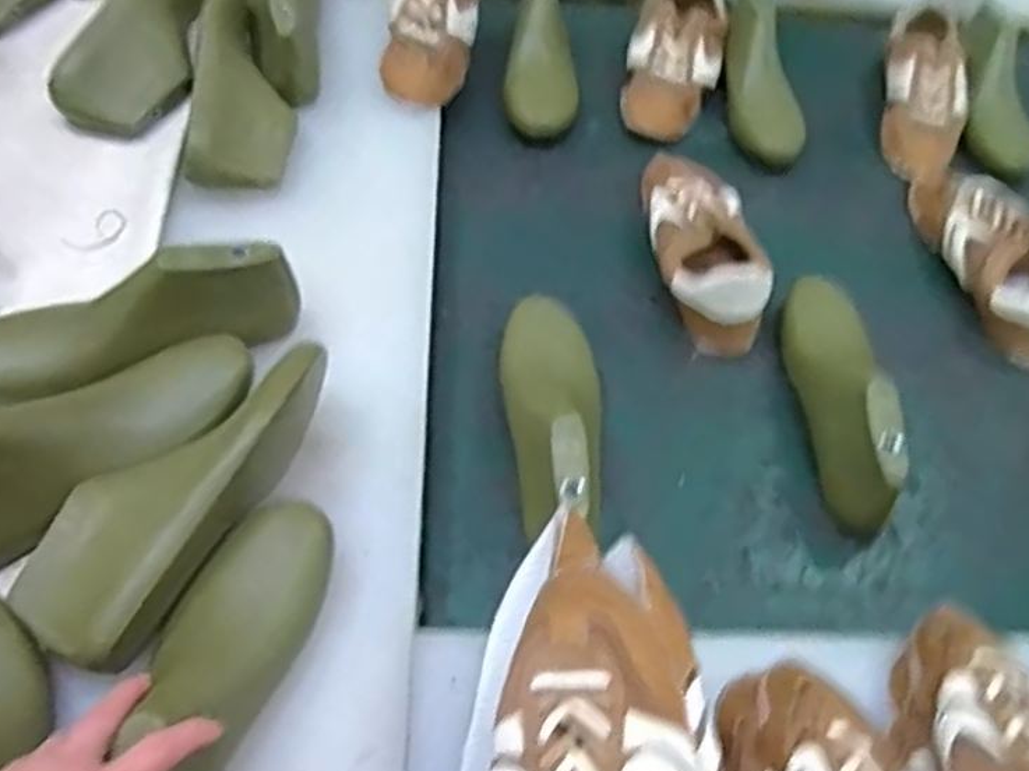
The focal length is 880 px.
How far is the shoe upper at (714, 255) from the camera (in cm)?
85.0
